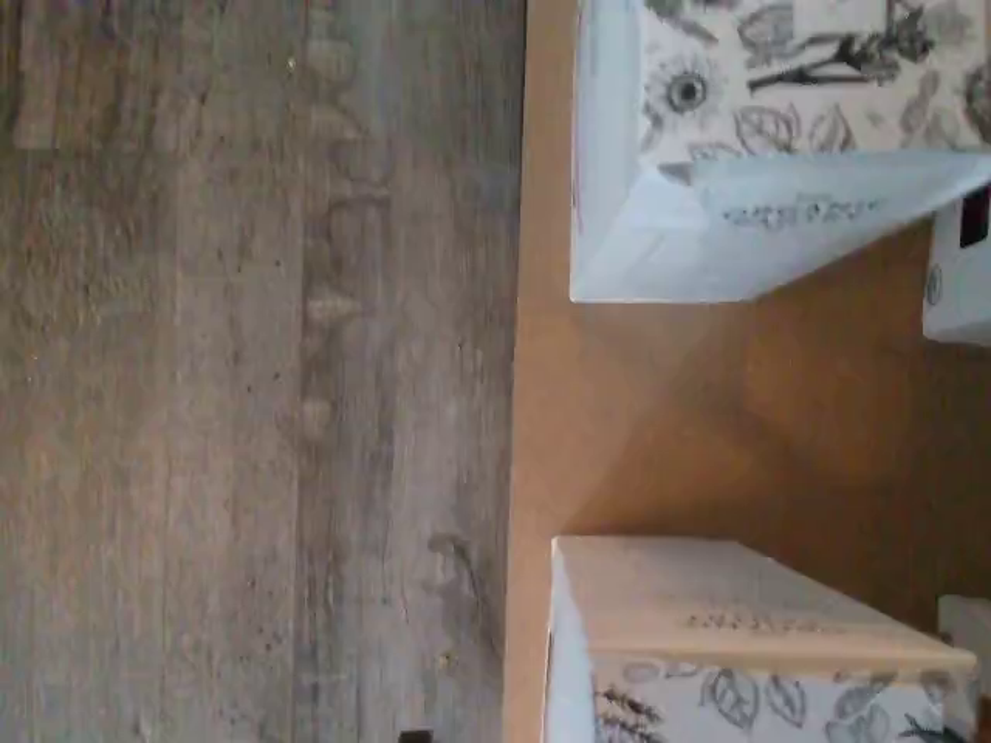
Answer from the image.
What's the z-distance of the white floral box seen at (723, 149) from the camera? 15.3 cm.
